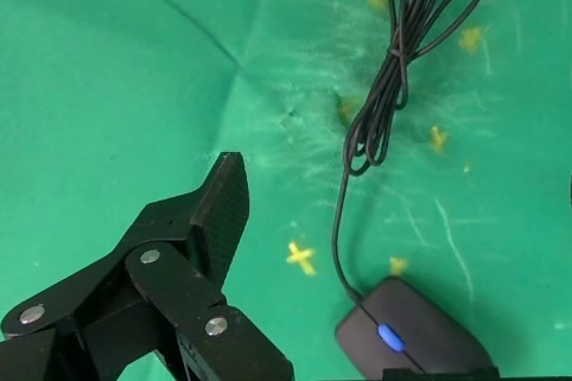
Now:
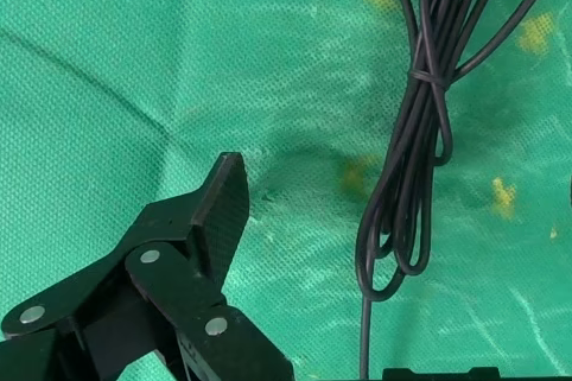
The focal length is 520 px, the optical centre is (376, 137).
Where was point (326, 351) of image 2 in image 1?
[311, 220]
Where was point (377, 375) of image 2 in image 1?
[342, 242]
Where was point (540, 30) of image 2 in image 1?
[473, 37]
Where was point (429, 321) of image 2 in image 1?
[379, 212]
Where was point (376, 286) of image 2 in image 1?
[350, 183]
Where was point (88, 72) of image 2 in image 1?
[199, 22]
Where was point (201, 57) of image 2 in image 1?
[265, 23]
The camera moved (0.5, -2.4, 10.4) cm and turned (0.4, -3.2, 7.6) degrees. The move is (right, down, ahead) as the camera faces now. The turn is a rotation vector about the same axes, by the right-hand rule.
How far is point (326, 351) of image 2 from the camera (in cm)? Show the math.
In image 1: (311, 220)
Lens distortion: small
With the camera's turn undone = (311, 220) rotated by (-0.4, 3.2, -7.6) degrees = (352, 229)
Shift in y = 229 - 351 = -122 px
Pixels from centre = 229 - 137 = 92 px
Depth = (focal length * move down - pixels from centre * move ahead) / shift = (520 * (-2.4) - 92 * 10.4) / (-122) = (-1248 - 956.8) / (-122) = -2204.8 / (-122) = 18.1 cm
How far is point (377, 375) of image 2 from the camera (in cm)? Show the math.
In image 1: (342, 242)
Lens distortion: small
With the camera's turn undone = (342, 242) rotated by (-0.4, 3.2, -7.6) degrees = (385, 247)
Shift in y = 247 - 375 = -128 px
Pixels from centre = 247 - 137 = 110 px
Depth = (focal length * move down - pixels from centre * move ahead) / shift = (520 * (-2.4) - 110 * 10.4) / (-128) = (-1248 - 1144) / (-128) = -2392 / (-128) = 18.7 cm
